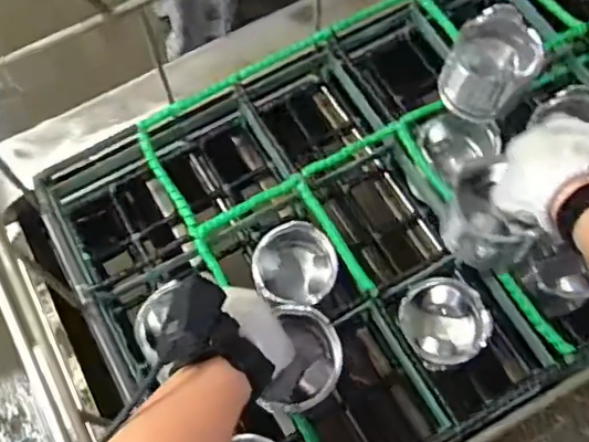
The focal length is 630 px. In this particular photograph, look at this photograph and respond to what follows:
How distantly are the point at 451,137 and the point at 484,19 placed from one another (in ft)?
0.46

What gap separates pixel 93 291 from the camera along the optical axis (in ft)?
2.25

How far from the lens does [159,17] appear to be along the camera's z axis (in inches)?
64.24

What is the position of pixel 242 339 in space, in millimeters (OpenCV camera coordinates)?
(-38, 87, 457)

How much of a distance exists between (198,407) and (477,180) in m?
0.41

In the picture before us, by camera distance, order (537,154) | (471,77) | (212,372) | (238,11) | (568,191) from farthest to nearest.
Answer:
(238,11) > (471,77) > (537,154) > (568,191) > (212,372)

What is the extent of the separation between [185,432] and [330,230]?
1.148ft

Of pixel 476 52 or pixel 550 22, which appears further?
pixel 550 22

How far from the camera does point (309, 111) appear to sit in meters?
0.88

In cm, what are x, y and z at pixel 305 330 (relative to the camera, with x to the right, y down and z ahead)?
(1.0, 10.7, 61.2)

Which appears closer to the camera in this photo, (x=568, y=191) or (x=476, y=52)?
(x=568, y=191)

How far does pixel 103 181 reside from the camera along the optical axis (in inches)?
31.04

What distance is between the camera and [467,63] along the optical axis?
2.262 feet

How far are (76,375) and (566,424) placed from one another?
0.55 metres

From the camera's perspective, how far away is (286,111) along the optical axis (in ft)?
2.87

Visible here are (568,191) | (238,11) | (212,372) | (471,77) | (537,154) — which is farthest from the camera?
(238,11)

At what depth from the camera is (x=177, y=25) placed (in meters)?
1.49

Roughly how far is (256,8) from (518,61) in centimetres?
88.1

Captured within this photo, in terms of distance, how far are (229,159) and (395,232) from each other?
0.25 m

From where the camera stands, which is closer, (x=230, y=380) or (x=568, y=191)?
(x=230, y=380)

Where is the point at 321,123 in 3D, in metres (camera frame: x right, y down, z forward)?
(0.035, -0.133, 0.873)

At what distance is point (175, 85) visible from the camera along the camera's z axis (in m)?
0.87

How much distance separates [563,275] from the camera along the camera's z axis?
2.335ft
